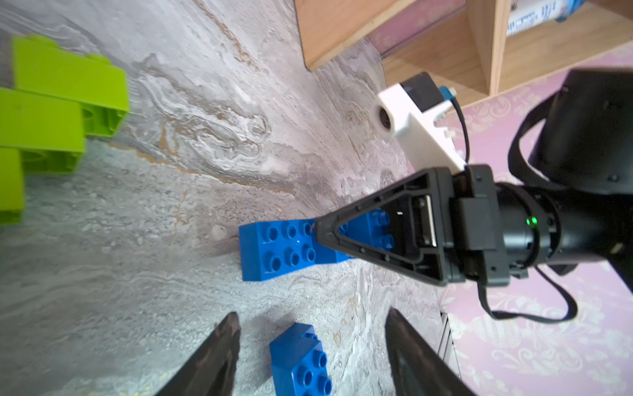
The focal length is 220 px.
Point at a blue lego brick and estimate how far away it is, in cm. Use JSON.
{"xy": [275, 244], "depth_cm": 13.9}
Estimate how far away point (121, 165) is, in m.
0.120
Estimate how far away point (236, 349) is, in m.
0.092
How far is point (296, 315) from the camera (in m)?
0.196
